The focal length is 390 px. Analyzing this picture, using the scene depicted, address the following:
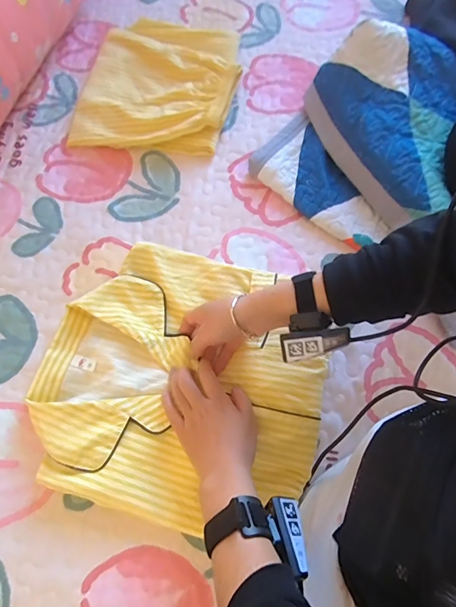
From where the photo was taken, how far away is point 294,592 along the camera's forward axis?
28.3 cm

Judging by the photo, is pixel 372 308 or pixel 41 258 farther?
pixel 41 258

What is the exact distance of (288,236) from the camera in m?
0.571

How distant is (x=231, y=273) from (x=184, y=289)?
0.068 m

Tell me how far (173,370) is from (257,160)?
1.129 ft

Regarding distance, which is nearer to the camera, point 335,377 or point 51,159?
point 335,377

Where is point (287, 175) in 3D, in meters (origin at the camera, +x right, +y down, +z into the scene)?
(0.090, -0.193, 0.589)

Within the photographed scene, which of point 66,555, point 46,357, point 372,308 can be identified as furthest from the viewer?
point 46,357

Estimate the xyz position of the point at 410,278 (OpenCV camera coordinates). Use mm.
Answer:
(168, -23, 358)

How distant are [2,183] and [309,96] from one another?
511mm

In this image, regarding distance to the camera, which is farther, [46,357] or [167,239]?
[167,239]

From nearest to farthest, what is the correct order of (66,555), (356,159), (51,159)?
(66,555) → (356,159) → (51,159)

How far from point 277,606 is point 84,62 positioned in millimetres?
848

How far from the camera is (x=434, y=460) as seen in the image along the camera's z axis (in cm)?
31.8

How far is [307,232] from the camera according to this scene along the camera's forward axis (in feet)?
1.870

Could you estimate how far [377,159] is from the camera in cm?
54.9

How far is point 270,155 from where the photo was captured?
0.594 m

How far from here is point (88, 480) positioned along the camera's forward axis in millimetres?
441

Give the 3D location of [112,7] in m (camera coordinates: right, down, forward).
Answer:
(-0.228, -0.584, 0.769)

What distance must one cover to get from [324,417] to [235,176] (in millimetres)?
386

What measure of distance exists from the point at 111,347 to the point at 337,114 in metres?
0.467

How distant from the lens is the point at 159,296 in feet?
1.748

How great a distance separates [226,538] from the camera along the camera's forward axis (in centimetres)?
32.7
